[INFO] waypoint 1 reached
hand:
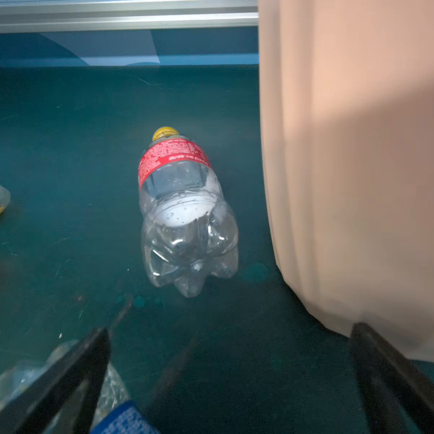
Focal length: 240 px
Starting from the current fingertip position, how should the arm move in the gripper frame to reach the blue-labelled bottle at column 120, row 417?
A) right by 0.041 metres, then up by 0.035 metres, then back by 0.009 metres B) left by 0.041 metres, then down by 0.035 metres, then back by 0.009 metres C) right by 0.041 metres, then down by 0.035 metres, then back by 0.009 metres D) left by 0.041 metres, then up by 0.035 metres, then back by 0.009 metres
B
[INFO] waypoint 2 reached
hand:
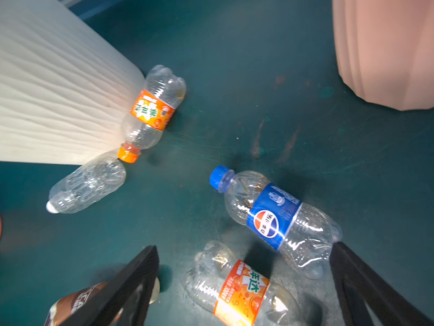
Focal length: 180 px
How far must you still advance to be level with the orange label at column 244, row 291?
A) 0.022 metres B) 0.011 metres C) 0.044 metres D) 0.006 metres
C
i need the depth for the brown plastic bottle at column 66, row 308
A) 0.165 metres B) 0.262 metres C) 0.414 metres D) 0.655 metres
B
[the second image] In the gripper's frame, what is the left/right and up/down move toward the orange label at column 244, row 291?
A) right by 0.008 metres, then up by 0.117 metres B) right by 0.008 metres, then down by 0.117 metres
B
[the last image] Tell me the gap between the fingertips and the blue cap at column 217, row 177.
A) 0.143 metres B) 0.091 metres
A
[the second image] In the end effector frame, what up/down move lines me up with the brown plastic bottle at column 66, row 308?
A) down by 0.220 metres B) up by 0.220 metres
A
